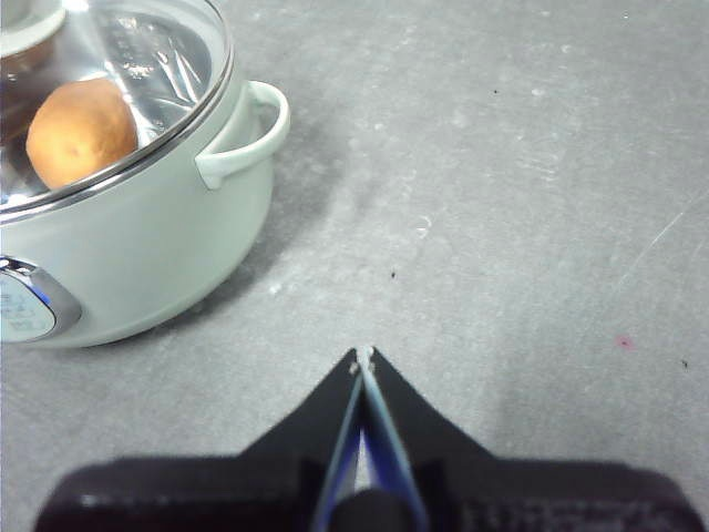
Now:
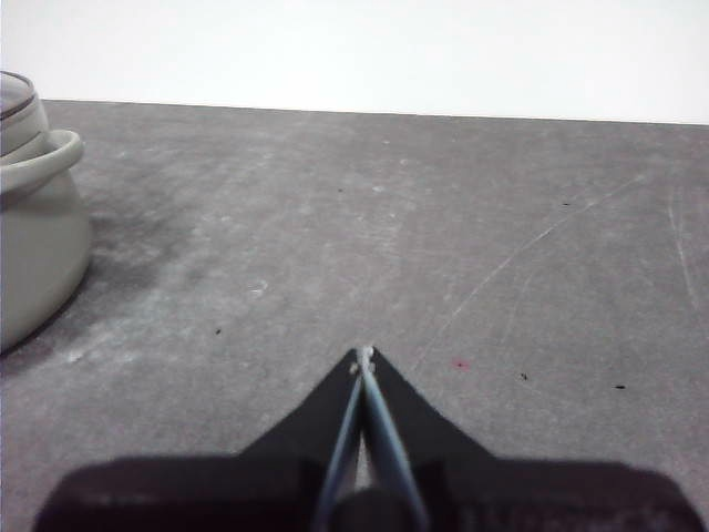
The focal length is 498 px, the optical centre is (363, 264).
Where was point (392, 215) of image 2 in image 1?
[554, 135]
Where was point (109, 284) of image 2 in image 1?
[285, 206]
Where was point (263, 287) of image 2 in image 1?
[427, 225]
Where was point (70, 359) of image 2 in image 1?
[272, 290]
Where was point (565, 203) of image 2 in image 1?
out of view
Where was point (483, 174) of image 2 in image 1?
[660, 79]
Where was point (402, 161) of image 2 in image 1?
[565, 48]
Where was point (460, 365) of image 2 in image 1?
[624, 343]
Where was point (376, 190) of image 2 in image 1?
[535, 94]
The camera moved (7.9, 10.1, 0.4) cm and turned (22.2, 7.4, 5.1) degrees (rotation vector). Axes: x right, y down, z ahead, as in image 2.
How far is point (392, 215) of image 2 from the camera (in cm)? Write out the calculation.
In image 1: (554, 135)
Lens distortion: small
Corrected for the turn = (554, 135) rotated by (-22.2, -7.4, -5.1) degrees = (476, 320)
Shift in y = 320 - 215 = 105 px
Pixels from centre = 320 - 264 = 56 px
Depth = (focal length * move down - pixels from centre * move ahead) / shift = (498 * 10.1 - 56 * 0.4) / 105 = (5029.8 - 22.4) / 105 = 5007.4 / 105 = 47.7 cm
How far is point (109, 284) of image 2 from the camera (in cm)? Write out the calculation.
In image 1: (285, 206)
Lens distortion: small
Corrected for the turn = (285, 206) rotated by (-22.2, -7.4, -5.1) degrees = (217, 415)
Shift in y = 415 - 284 = 131 px
Pixels from centre = 415 - 264 = 151 px
Depth = (focal length * move down - pixels from centre * move ahead) / shift = (498 * 10.1 - 151 * 0.4) / 131 = (5029.8 - 60.4) / 131 = 4969.4 / 131 = 37.9 cm
